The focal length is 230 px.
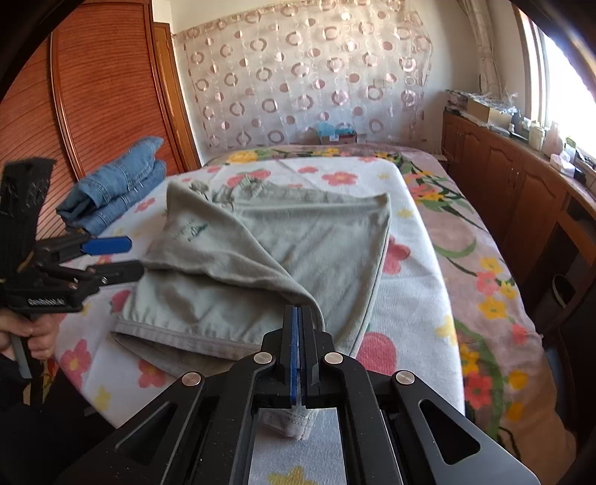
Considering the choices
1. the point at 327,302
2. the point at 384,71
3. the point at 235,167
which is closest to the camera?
the point at 327,302

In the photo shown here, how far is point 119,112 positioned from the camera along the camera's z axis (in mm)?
750

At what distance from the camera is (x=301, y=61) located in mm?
1513

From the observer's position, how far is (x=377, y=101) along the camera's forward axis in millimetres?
1633

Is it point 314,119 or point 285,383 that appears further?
point 314,119

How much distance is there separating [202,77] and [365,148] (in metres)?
1.821

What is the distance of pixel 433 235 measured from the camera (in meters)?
0.666

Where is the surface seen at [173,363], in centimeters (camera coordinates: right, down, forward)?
(-10.0, 8.7, 16.2)

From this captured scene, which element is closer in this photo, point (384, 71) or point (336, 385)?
point (336, 385)

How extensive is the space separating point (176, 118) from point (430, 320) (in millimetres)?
1651

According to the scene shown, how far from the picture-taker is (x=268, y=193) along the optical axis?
0.351 m

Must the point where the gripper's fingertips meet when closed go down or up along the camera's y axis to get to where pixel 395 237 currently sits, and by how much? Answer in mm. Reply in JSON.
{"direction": "up", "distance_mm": 61}

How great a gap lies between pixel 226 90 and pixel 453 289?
2407mm

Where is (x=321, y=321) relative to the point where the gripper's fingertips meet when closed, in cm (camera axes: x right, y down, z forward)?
(2.0, 1.1, 4.4)

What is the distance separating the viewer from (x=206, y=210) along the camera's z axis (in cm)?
27.0

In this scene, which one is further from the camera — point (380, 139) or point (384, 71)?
point (380, 139)

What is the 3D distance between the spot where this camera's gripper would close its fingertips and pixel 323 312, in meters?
0.059

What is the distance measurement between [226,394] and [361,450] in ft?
0.138

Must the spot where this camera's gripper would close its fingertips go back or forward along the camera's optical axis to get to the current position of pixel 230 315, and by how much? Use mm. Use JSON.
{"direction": "forward", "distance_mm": 51}

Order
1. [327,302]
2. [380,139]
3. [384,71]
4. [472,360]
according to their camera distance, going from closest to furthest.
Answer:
1. [327,302]
2. [472,360]
3. [384,71]
4. [380,139]

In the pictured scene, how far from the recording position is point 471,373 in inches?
13.53

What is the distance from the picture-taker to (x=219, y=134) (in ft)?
7.024

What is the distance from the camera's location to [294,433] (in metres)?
0.110

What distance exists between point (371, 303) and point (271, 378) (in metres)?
0.128

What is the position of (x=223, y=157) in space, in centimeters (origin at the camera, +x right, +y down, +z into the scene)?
(-47.5, -68.4, 142.4)

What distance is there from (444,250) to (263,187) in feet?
1.890

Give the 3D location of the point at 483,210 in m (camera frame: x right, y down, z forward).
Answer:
(1.253, -0.320, 1.145)
